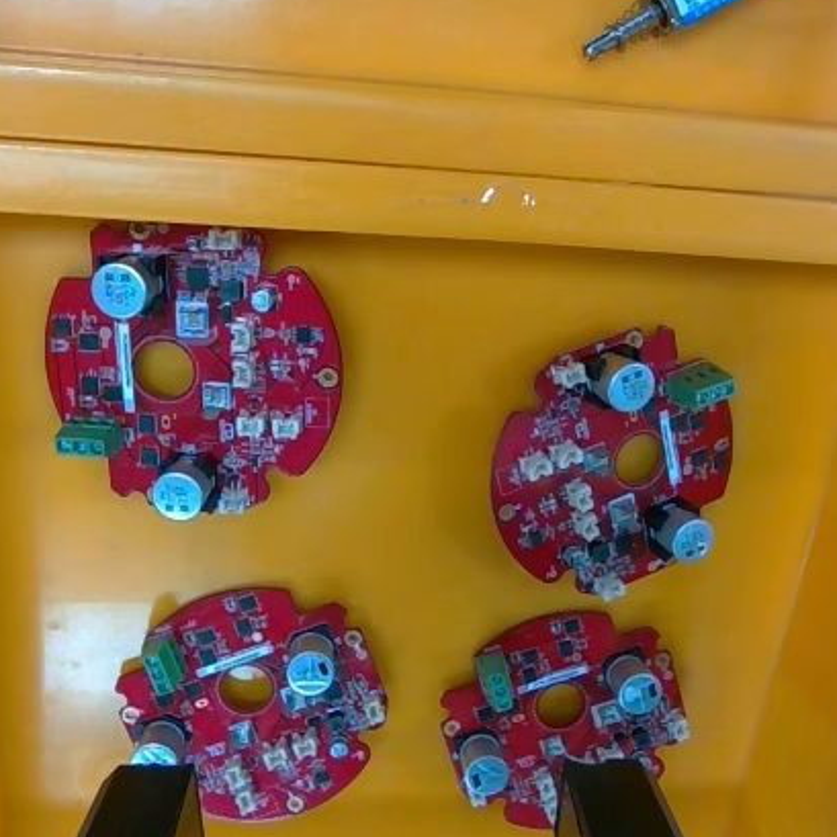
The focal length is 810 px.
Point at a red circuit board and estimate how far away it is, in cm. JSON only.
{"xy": [539, 524], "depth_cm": 26.9}
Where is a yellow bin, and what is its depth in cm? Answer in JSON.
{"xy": [383, 33], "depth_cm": 22.6}
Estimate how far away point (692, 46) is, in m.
0.237
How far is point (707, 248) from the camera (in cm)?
19.1
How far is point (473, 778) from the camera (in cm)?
29.4
